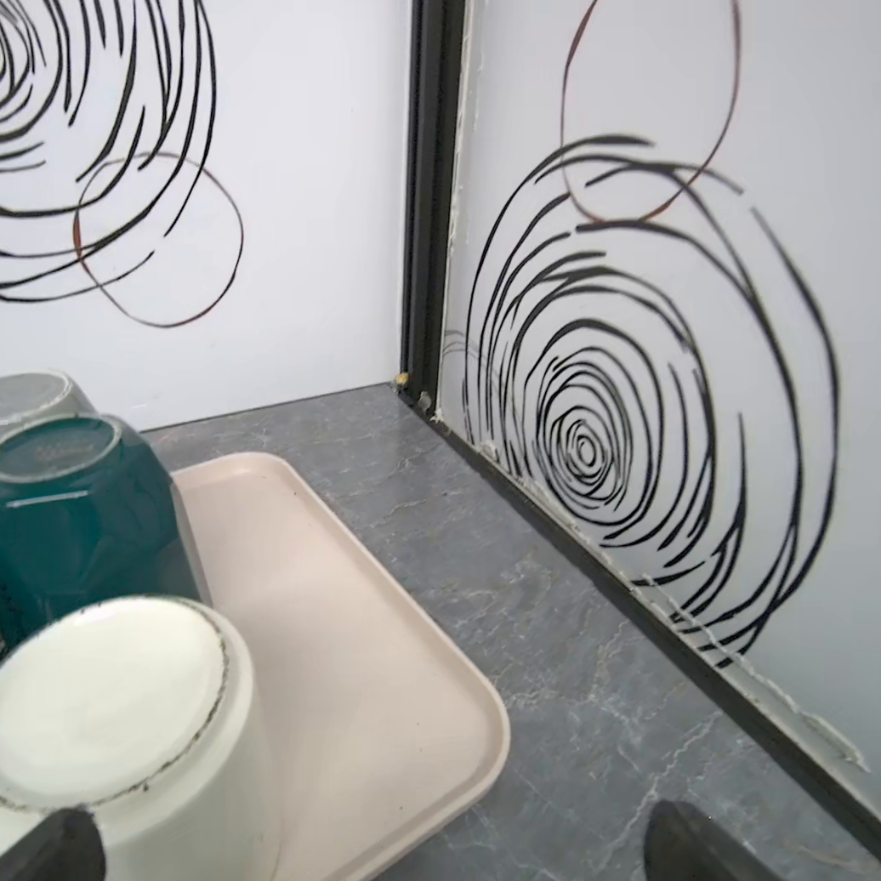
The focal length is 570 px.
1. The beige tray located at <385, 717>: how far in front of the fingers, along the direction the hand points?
0.122 meters
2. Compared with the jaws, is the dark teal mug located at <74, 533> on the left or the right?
left
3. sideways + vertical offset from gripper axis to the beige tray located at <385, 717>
right by 0.004 meters / down by 0.099 meters
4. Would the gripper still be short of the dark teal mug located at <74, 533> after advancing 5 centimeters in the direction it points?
yep
